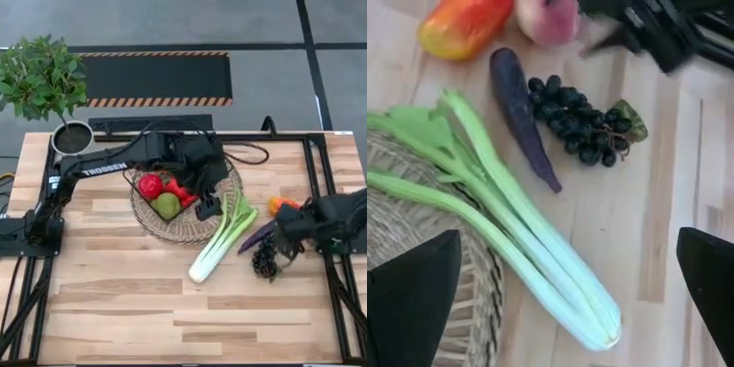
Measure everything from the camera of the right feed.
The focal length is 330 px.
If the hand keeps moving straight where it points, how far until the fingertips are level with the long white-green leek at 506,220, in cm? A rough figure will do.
20 cm in the pointing direction.
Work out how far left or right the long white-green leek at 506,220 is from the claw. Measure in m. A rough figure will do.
For the long white-green leek at 506,220: 0.04 m left.
